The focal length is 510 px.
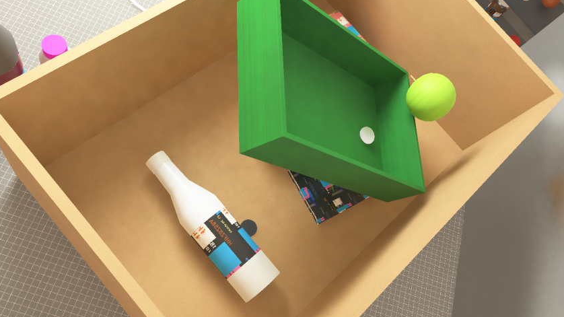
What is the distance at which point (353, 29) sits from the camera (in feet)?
2.830

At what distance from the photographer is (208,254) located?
67.8cm

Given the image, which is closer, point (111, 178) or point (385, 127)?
point (111, 178)

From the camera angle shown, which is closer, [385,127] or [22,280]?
[22,280]

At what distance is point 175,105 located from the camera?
0.781 metres

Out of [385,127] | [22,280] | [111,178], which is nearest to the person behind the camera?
[22,280]

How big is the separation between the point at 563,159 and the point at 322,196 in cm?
37.6

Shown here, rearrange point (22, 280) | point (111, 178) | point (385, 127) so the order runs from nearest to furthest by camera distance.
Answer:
point (22, 280)
point (111, 178)
point (385, 127)

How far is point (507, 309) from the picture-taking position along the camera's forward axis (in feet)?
2.569

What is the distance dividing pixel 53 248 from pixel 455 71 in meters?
0.641

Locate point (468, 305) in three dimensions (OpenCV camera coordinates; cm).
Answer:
(32.2, 25.5, 88.3)

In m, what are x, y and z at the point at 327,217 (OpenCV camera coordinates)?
(0.069, 0.089, 0.773)

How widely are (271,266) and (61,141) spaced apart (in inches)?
12.52

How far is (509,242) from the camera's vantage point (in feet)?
2.744

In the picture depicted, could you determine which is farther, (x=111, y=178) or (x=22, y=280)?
(x=111, y=178)

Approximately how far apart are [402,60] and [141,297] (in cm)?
60.9

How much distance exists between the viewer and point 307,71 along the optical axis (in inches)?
26.38

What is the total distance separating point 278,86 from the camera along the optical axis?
1.701 feet

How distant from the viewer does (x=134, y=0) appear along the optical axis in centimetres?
82.4

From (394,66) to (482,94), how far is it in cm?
16.5

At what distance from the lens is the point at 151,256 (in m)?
0.693

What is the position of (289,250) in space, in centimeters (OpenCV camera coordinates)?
(1.1, 13.4, 74.9)

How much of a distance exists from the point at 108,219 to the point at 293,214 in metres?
0.261
